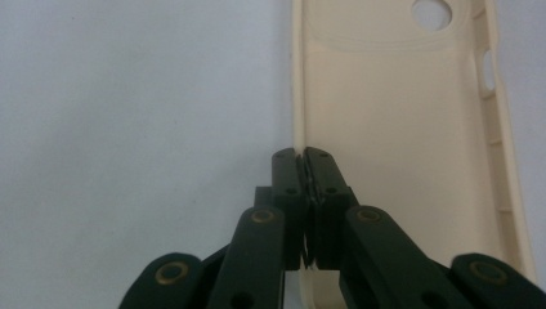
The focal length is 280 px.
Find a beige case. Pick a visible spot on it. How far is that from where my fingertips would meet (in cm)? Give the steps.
Where the fingertips would meet: at (297, 173), depth ≈ 11.4 cm
Beige case: at (398, 108), depth ≈ 10.2 cm
Forward = object depth - fingertip depth = 10.2 - 11.4 = -1.2 cm
Right of the fingertips ≈ 3.6 cm
Down from the fingertips ≈ -2.4 cm
Distance = sqrt(forward^2 + right^2 + down^2) = sqrt((-1.2)^2 + 3.6^2 + (-2.4)^2) = 4.5 cm
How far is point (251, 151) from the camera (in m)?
0.12
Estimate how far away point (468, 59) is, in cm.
12.5
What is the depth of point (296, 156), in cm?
9.6
